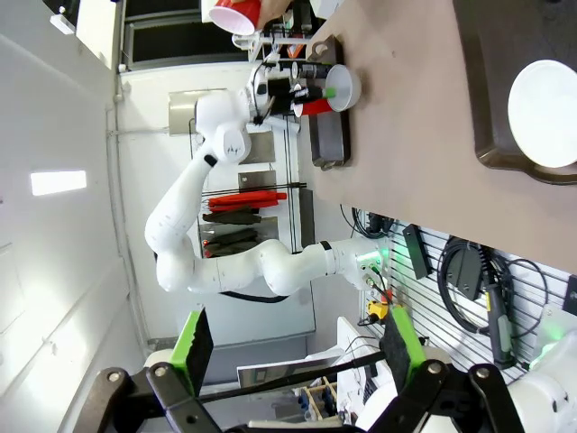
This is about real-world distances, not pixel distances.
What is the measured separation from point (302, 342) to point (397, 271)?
3595 millimetres

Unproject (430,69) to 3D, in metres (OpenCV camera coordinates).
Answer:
(0.249, -0.270, 0.495)

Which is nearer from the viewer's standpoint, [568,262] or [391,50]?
[568,262]

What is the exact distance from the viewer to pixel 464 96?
1.416 ft

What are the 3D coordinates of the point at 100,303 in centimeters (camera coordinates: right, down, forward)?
(-180.4, 77.4, 270.8)

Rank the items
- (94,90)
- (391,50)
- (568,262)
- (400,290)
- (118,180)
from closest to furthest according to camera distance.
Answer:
(568,262), (391,50), (400,290), (94,90), (118,180)

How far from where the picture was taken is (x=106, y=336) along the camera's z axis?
2.68m

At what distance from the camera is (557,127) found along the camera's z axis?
0.26 meters

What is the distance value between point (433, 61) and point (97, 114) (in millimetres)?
3982

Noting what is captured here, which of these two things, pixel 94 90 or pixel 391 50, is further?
pixel 94 90

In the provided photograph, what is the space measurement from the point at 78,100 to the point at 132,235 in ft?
6.35

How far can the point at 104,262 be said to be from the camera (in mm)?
3055

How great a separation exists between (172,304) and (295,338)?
171.6 cm

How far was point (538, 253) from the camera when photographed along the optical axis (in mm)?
335

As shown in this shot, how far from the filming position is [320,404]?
2548 millimetres

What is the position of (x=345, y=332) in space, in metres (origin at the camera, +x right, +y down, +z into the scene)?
(0.227, 0.440, 1.249)

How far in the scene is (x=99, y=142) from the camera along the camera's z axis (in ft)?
11.02

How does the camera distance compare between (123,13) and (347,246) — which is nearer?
(347,246)

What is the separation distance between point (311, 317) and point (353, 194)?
11.892 feet

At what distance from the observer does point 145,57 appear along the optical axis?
13.762 feet

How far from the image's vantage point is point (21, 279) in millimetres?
1560

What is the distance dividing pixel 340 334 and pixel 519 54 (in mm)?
1197

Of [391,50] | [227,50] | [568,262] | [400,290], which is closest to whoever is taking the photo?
[568,262]
